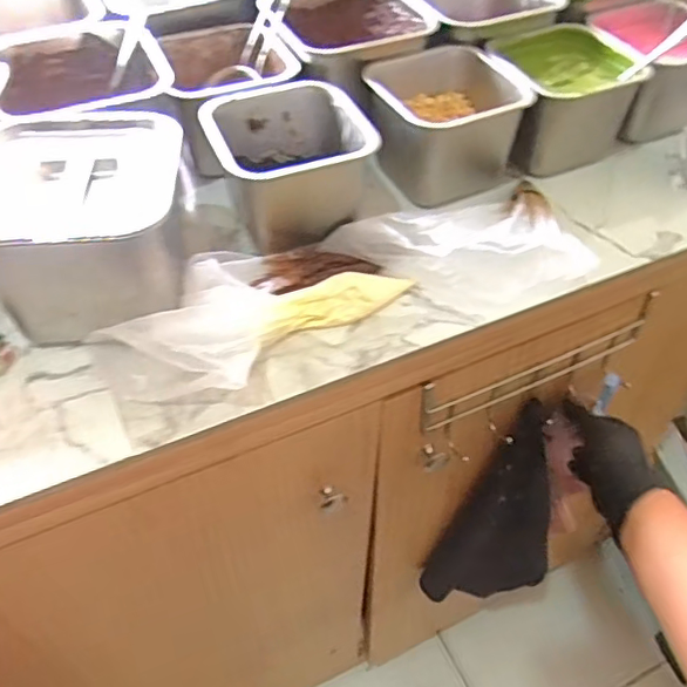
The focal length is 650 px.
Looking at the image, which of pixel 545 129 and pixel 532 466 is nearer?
pixel 545 129

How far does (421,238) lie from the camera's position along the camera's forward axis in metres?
0.491

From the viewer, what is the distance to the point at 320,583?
29.12 inches

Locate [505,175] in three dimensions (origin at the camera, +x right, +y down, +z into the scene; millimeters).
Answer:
(148, -153, 594)

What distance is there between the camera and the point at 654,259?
21.15 inches

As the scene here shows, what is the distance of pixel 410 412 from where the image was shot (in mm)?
547

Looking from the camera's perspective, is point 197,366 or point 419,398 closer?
point 197,366

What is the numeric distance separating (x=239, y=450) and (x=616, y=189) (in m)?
0.438

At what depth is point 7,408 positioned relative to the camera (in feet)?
1.438

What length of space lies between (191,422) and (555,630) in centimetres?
86.8

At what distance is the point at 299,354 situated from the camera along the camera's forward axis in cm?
47.0

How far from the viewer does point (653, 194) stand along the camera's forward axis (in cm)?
63.3

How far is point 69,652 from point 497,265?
1.619ft

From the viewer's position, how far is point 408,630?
37.42 inches

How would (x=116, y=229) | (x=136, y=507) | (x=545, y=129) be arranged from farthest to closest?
(x=545, y=129)
(x=136, y=507)
(x=116, y=229)

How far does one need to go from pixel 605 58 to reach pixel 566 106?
8.2cm

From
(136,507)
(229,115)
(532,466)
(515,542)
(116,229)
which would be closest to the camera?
(116,229)

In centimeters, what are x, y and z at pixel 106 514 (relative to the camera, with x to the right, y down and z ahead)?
(-16.5, 11.8, 45.2)

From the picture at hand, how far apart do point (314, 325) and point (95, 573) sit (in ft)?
0.834

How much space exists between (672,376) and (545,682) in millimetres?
549

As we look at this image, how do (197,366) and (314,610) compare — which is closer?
(197,366)

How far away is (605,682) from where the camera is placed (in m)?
0.996

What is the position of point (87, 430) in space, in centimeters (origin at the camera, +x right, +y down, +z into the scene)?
(-16.8, 5.7, 42.7)
